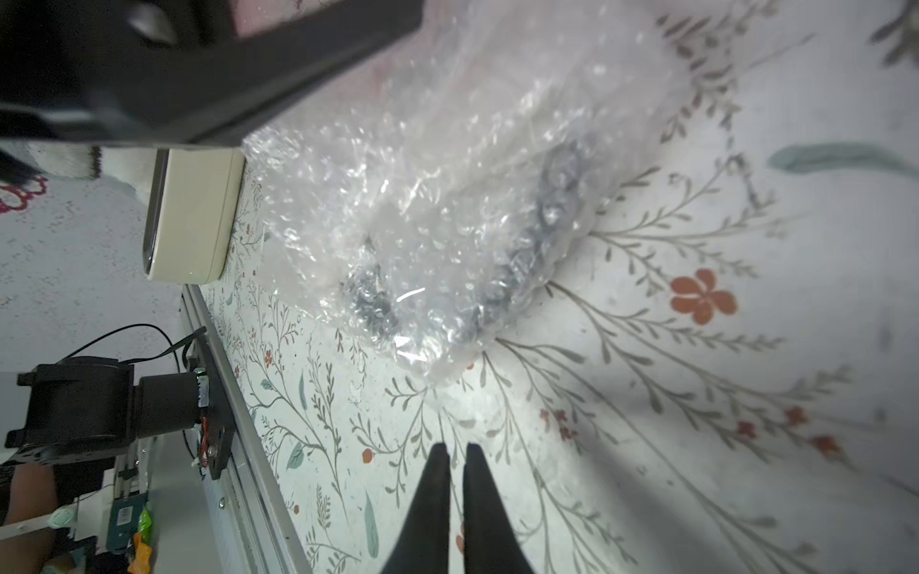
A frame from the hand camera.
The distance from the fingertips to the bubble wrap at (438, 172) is 0.083 m.
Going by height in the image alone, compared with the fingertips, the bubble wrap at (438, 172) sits higher.
